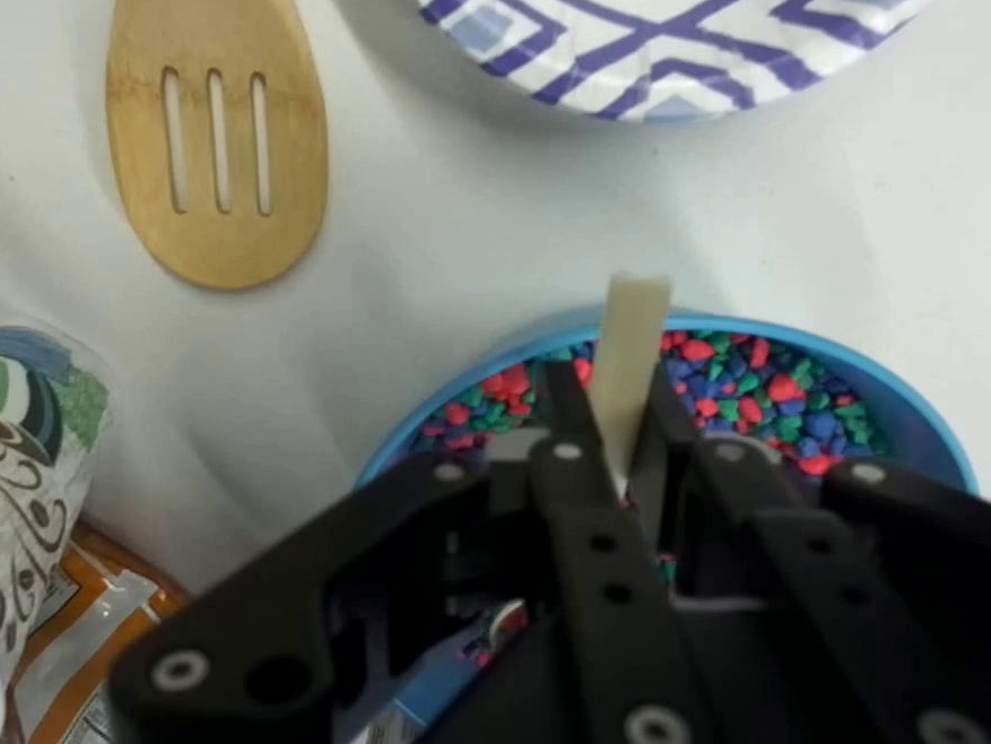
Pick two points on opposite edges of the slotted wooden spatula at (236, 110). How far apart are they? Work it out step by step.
Real size ≈ 5.9 cm
Edges: (106, 110), (324, 110)
Size in pixels = 324 - 106 = 218 px
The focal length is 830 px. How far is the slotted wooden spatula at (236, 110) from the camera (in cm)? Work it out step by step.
Depth = focal length · real size / size in pixels = 830 · 5.9 / 218 = 22.5 cm
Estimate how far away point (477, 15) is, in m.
0.186
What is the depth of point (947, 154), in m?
0.234
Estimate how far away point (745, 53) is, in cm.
19.3
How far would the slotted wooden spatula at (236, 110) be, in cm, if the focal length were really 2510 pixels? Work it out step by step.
Depth = focal length · real size / size in pixels = 2510 · 5.9 / 218 = 67.9 cm
